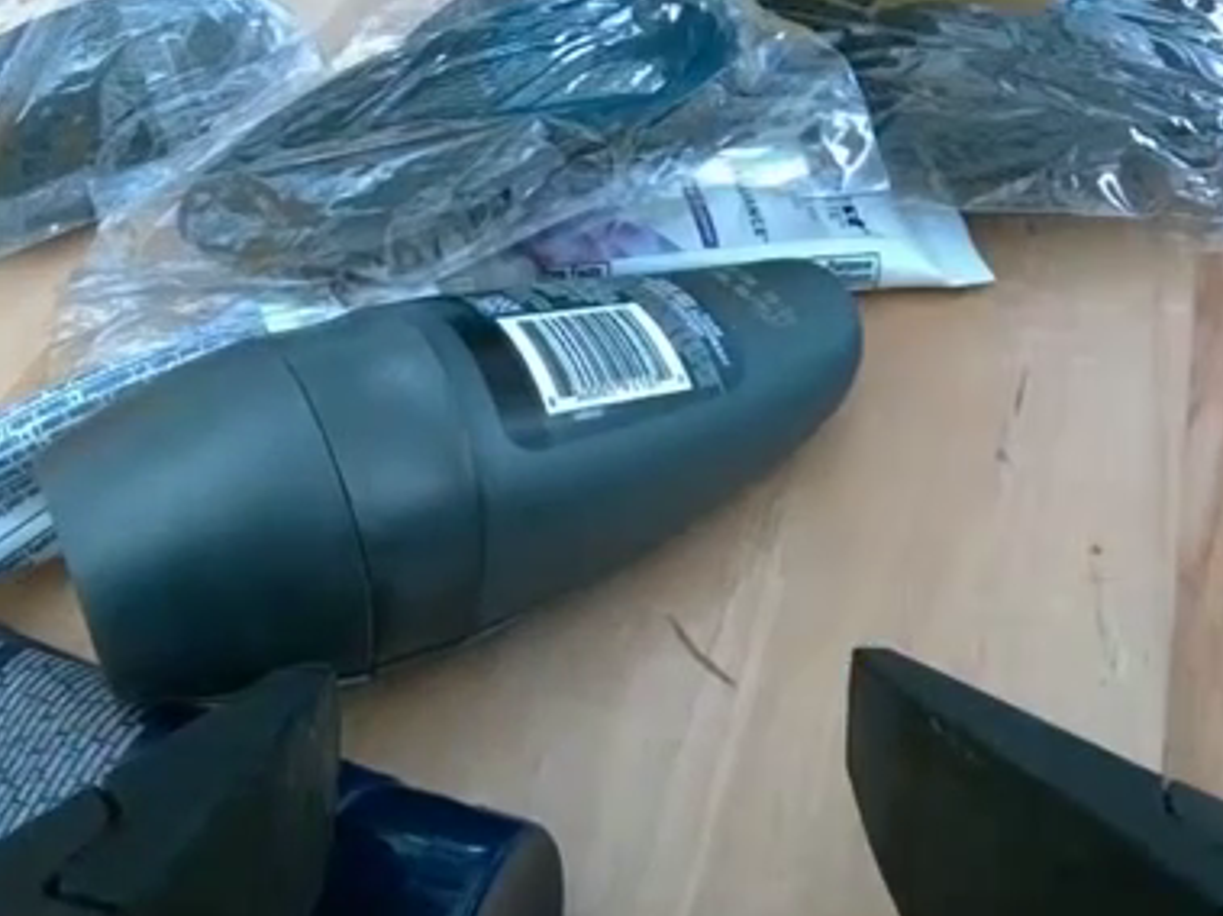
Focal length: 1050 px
If the barcode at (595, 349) and the dark-grey oval plastic bottle at (417, 462) were each packed in a box cut exactly to size, which box would the barcode go into, the smaller box or the bigger box?

The smaller box

Could a hand that only just wraps around the barcode manage to wrap around the dark-grey oval plastic bottle at (417, 462)?

No

